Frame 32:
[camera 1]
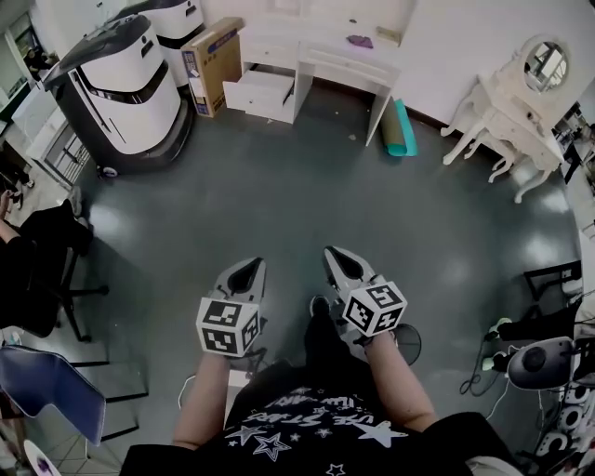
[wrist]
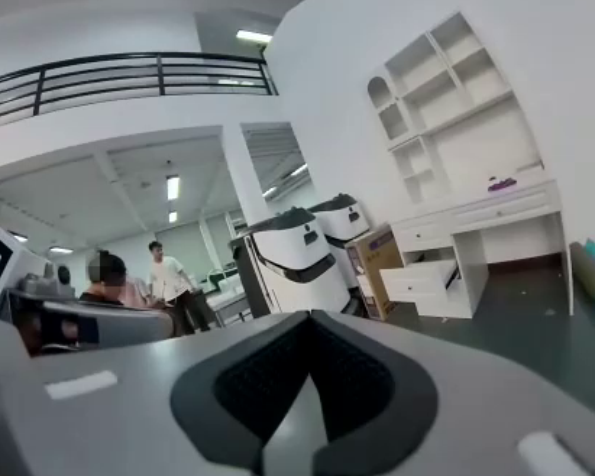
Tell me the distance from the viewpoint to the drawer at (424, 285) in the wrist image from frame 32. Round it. Close to 1.1m.
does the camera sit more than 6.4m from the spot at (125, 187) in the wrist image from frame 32 no
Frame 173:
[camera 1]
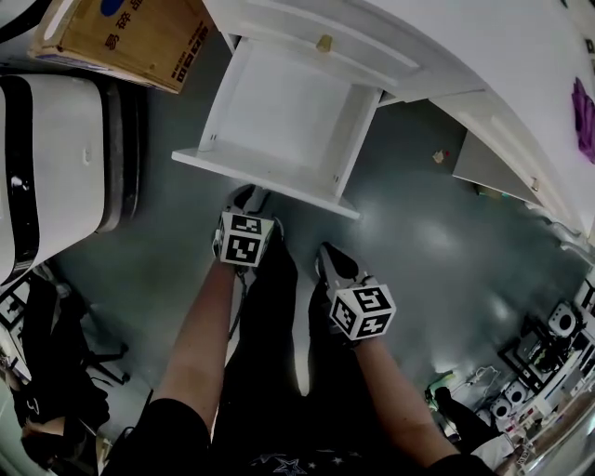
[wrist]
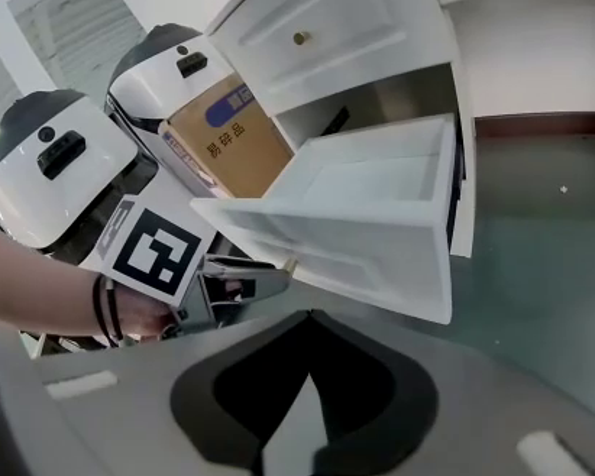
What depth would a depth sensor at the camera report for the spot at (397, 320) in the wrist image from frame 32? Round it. I'd estimate 1.5m.
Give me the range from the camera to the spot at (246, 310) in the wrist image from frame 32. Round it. That's 2.2m.
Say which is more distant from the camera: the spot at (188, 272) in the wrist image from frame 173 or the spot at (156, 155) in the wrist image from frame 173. Probably the spot at (156, 155) in the wrist image from frame 173.
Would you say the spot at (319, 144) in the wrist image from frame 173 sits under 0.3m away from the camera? no
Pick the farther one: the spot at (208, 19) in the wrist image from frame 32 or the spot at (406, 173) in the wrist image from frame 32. The spot at (208, 19) in the wrist image from frame 32 is further.
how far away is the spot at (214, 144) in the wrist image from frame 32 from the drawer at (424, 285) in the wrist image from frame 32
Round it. About 3.1m, straight-line.
